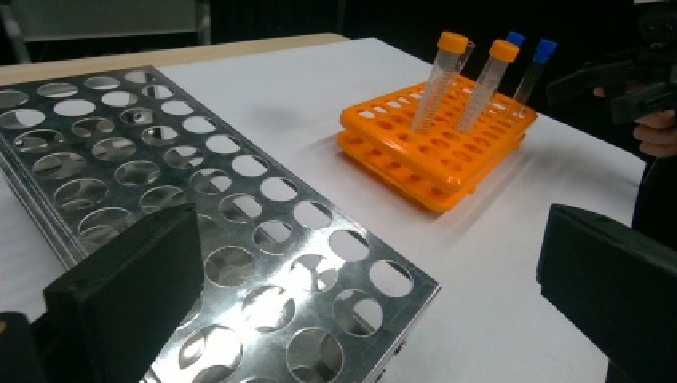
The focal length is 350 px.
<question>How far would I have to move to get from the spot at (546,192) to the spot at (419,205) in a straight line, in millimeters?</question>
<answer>164</answer>
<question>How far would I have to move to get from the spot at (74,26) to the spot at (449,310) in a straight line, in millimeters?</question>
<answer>1791</answer>
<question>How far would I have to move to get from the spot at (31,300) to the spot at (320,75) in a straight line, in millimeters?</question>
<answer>399</answer>
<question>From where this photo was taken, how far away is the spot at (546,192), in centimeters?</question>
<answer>37.1</answer>
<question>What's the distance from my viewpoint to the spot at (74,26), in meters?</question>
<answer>1.389</answer>
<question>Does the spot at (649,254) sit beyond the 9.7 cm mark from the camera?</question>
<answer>nope</answer>
